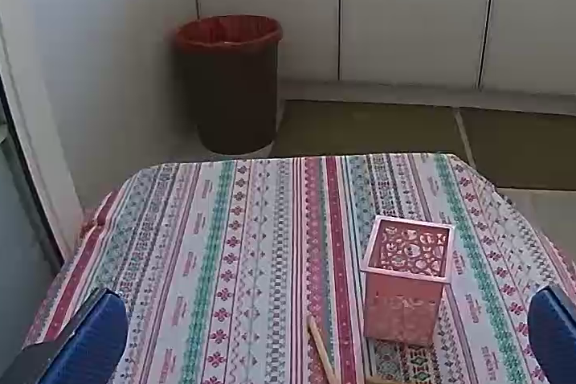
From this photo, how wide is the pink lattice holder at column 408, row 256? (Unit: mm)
69 mm

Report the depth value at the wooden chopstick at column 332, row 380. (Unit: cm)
42.5 cm

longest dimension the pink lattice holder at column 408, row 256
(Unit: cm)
11.8 cm

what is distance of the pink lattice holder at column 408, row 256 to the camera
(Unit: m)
0.461 m

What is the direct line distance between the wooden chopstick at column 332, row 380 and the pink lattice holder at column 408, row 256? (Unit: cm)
13.7 cm

